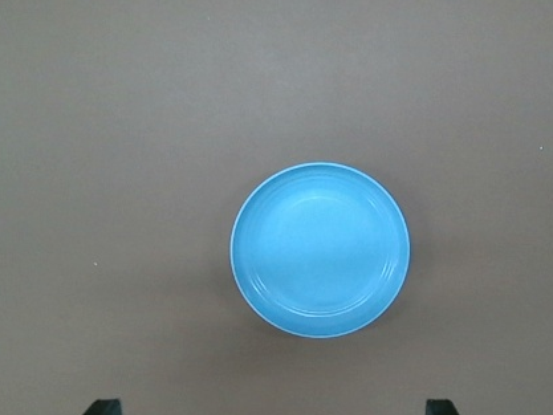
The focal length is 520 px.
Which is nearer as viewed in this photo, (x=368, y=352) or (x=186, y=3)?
(x=186, y=3)

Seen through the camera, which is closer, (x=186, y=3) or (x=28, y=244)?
(x=186, y=3)

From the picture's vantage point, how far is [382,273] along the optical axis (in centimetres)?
57.3

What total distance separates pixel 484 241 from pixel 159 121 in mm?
392

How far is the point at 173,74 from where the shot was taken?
570mm

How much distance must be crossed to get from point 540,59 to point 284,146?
0.300 metres

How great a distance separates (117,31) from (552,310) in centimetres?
58.8

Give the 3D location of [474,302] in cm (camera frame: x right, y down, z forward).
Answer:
(23.2, 11.2, 58.7)

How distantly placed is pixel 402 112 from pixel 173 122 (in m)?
0.254

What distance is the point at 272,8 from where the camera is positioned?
558mm

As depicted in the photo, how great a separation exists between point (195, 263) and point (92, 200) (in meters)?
0.135

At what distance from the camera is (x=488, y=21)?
0.551 m

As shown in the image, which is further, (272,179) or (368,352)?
(368,352)

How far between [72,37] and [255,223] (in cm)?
28.2

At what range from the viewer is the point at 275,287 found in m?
0.585

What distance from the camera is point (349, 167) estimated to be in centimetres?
54.5

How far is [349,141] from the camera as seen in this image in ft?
1.875

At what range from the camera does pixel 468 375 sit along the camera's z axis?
0.597 metres

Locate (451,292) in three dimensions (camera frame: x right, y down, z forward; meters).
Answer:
(0.204, 0.099, 0.587)

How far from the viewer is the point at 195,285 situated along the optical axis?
597 millimetres

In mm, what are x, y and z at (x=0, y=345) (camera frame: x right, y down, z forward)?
(-322, 162, 614)
